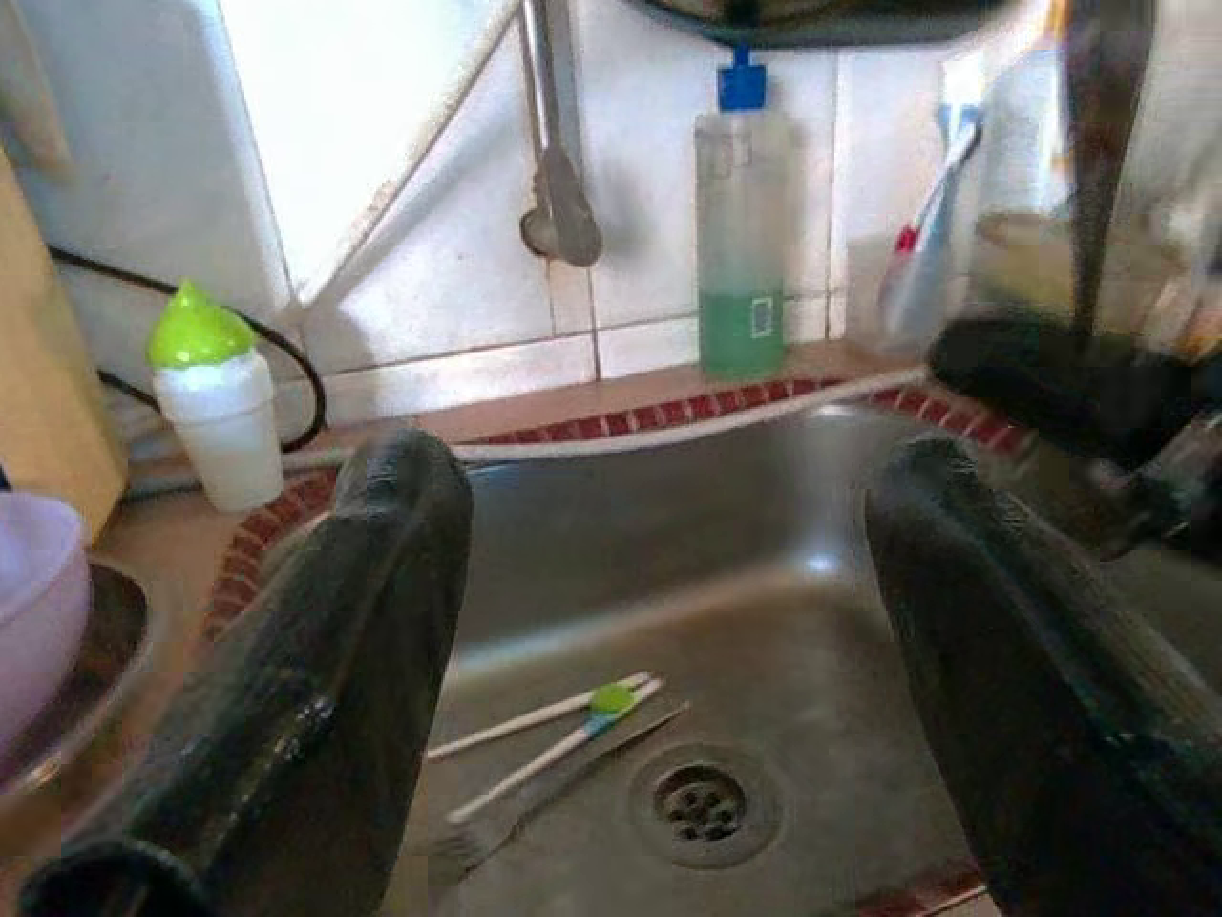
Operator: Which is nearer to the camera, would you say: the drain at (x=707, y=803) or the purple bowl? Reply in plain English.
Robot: Going with the purple bowl.
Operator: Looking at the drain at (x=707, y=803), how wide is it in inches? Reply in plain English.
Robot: Best guess: 3.1 inches.
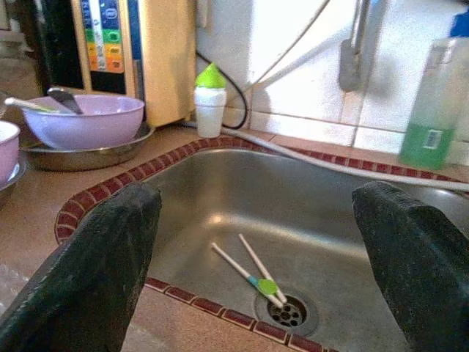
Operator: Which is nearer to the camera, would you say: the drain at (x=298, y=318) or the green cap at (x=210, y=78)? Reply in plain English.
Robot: Going with the drain.
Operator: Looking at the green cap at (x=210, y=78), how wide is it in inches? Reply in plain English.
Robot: Best guess: 1.5 inches.
